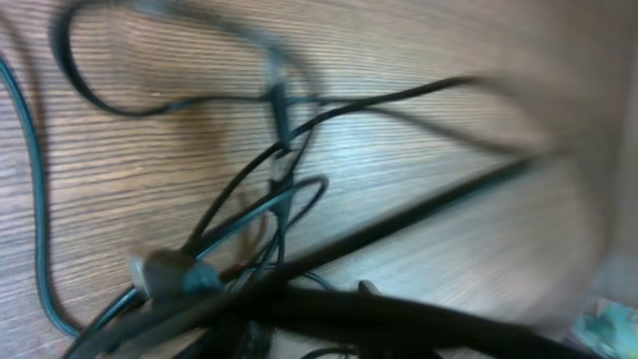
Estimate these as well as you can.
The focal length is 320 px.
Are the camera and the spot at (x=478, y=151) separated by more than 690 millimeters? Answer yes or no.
no
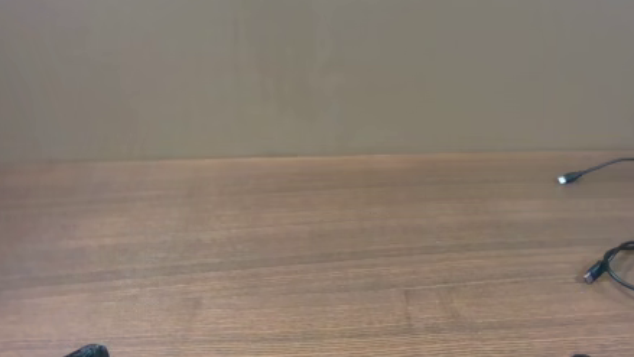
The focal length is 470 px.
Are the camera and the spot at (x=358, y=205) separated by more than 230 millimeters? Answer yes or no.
yes
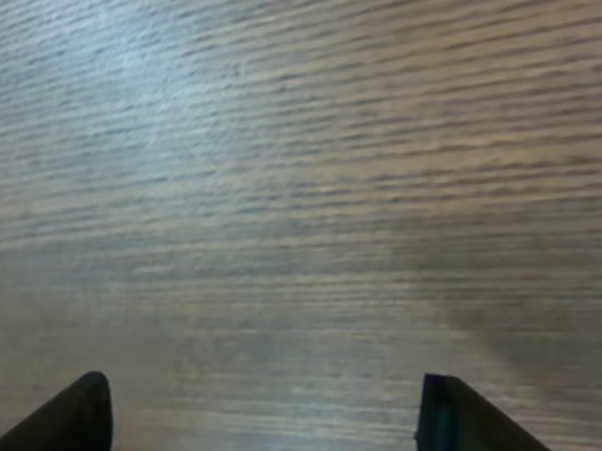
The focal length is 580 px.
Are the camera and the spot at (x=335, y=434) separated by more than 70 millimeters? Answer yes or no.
yes
